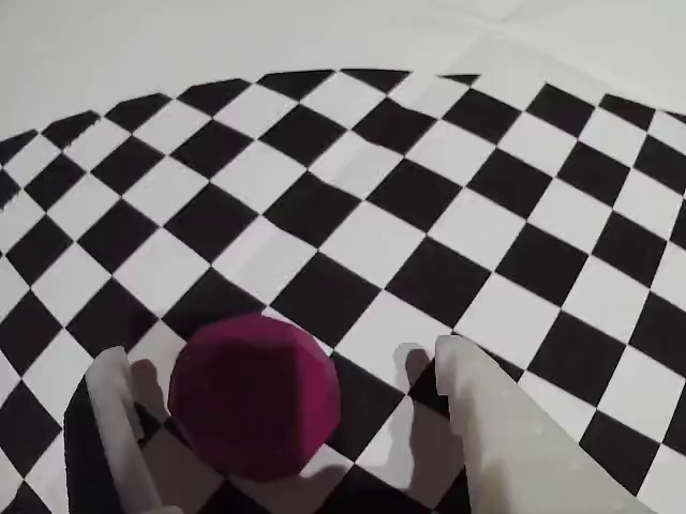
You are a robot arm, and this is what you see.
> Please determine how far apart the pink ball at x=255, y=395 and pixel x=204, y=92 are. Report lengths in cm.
12.6 centimeters.
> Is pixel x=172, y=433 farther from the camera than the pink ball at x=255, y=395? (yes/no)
Yes.
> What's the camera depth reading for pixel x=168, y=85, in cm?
19.0 centimeters.
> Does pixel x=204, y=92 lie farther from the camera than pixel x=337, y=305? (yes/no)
Yes.
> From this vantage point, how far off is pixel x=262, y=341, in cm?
10.3 centimeters.
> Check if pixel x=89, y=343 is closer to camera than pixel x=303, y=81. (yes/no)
Yes.
